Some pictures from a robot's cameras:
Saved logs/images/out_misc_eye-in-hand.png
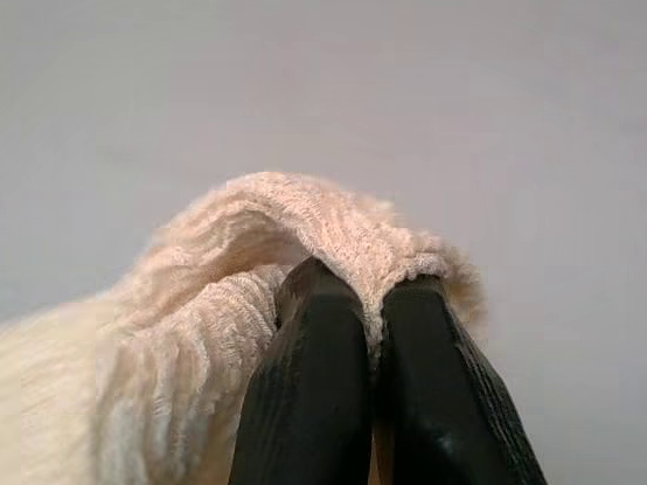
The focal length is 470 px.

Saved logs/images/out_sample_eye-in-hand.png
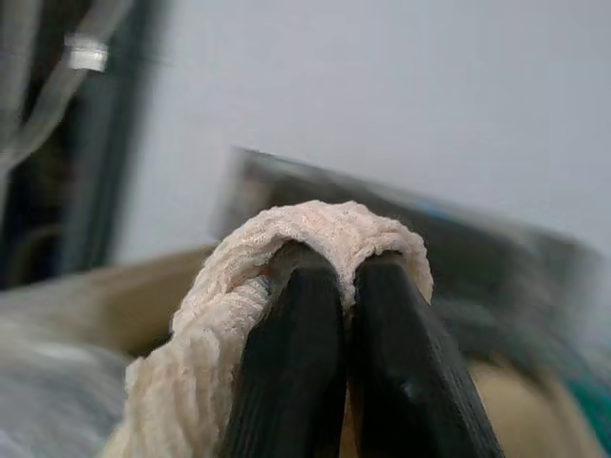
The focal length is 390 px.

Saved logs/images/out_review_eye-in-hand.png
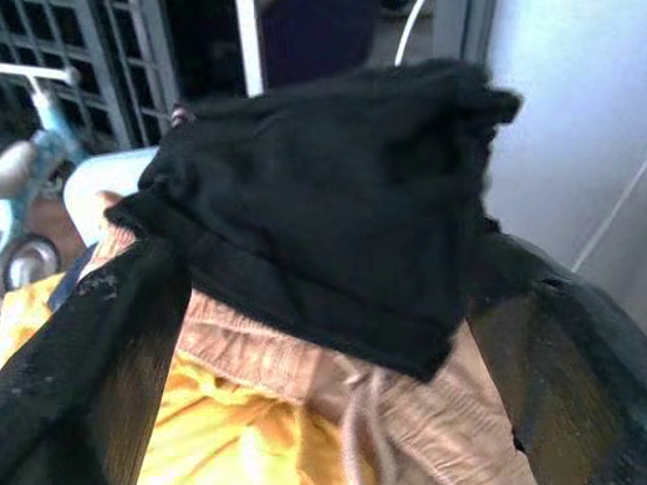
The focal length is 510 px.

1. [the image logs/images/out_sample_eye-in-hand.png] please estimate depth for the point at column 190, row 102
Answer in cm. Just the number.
81.7
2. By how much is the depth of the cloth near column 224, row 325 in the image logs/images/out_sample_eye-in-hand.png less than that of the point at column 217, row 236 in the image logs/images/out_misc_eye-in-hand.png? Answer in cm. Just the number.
2.2
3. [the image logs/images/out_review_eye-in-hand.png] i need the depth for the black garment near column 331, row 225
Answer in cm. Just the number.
21.0
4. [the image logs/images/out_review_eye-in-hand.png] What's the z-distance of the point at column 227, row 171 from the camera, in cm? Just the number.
22.5
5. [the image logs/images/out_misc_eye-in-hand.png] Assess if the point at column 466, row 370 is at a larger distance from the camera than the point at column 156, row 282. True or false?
False.
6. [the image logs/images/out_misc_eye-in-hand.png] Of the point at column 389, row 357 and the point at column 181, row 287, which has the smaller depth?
point at column 389, row 357
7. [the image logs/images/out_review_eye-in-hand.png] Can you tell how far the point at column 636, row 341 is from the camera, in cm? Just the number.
6.6
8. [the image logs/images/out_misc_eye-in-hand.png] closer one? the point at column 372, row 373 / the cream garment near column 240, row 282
point at column 372, row 373
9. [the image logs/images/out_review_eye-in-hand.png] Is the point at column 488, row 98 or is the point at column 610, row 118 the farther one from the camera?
point at column 610, row 118
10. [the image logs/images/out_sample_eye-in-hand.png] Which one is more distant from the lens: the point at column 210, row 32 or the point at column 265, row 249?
point at column 210, row 32
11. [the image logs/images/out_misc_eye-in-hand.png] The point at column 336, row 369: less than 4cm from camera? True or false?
False.
